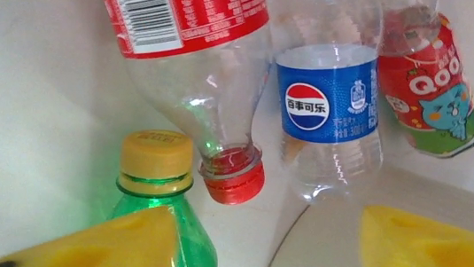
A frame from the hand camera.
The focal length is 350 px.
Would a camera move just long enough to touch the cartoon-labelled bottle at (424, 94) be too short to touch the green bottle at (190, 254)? no
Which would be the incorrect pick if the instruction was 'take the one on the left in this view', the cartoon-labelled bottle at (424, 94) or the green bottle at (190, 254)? the cartoon-labelled bottle
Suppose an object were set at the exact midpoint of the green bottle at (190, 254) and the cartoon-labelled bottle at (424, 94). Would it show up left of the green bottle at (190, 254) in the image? no
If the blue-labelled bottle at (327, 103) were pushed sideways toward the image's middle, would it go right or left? left
